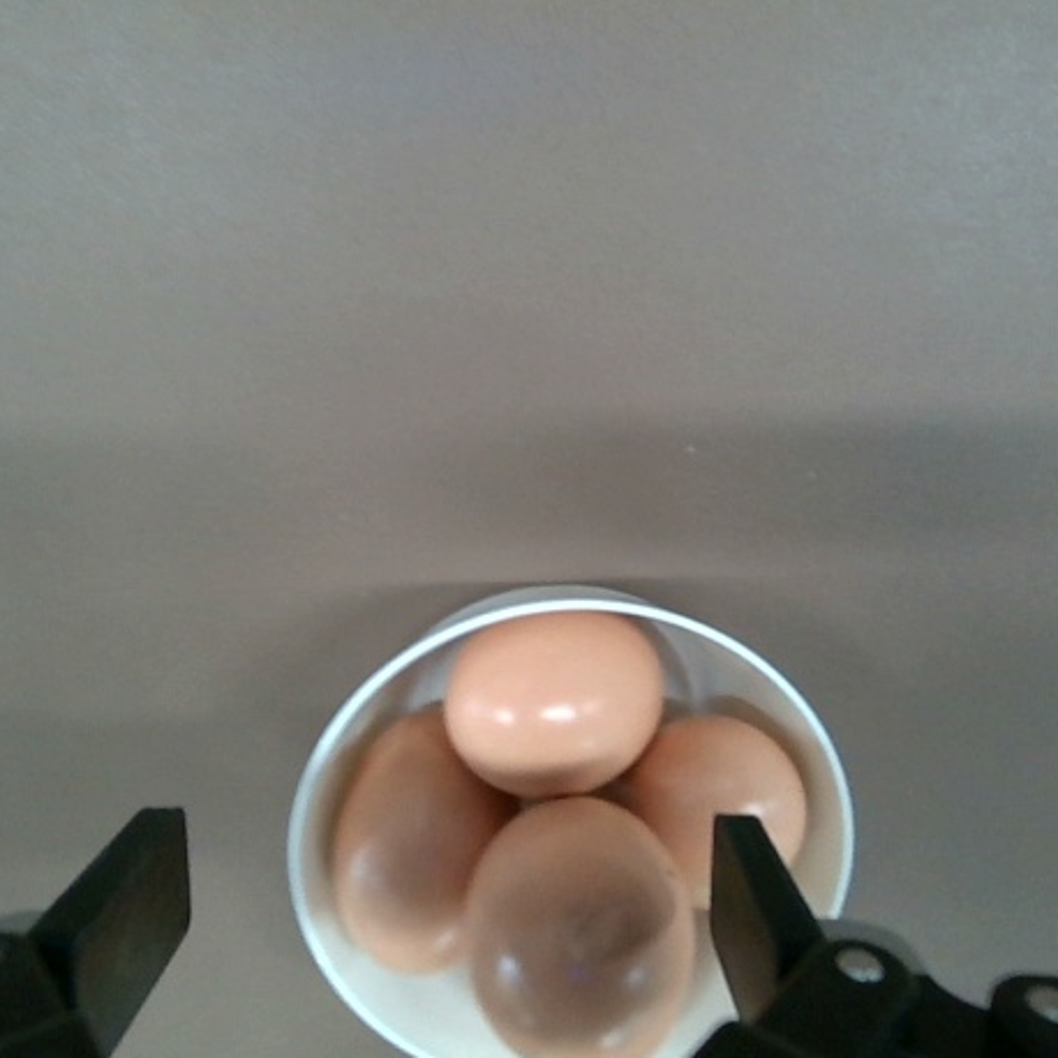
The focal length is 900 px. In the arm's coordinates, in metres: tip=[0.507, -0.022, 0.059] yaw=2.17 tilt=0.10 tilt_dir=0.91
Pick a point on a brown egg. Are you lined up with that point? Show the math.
Brown egg: pixel (580, 909)
Spot straight below the gripper: (460, 762)
Error right in the picture ≈ 0.023 m
Error up in the picture ≈ -0.012 m
Picture right, in the arm's axes = (cos(yaw), sin(yaw)) = (cos(2.17), sin(2.17)) = (-0.564, 0.826)
Picture up, in the arm's axes = (-sin(yaw), cos(yaw)) = (-0.826, -0.564)
Move = error right × picture right + error up × picture up = 0.023 × (-0.564, 0.826) + (-0.012) × (-0.826, -0.564) = (-0.003, 0.026) m
Goal = tip + move = (0.507, -0.022) + (-0.003, 0.026) = (0.504, 0.004) m
Length of the move = √((-0.003)² + 0.026²) = 0.026 m
Lined up (within 0.02 m)? 0.026 ≥ 0.02, so no
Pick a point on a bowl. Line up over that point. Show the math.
Bowl: pixel (430, 1017)
Spot straight below the gripper: (460, 762)
Error right in the picture ≈ -0.008 m
Error up in the picture ≈ -0.063 m
Picture right, in the arm's axes = (cos(yaw), sin(yaw)) = (cos(2.17), sin(2.17)) = (-0.564, 0.826)
Picture up, in the arm's axes = (-sin(yaw), cos(yaw)) = (-0.826, -0.564)
Move = error right × picture right + error up × picture up = -0.008 × (-0.564, 0.826) + (-0.063) × (-0.826, -0.564) = (0.057, 0.029) m
Goal = tip + move = (0.507, -0.022) + (0.057, 0.029) = (0.564, 0.007) m
Length of the move = √(0.057² + 0.029²) = 0.064 m
Lined up before the move (within 0.02 m)? 0.064 ≥ 0.02, so no
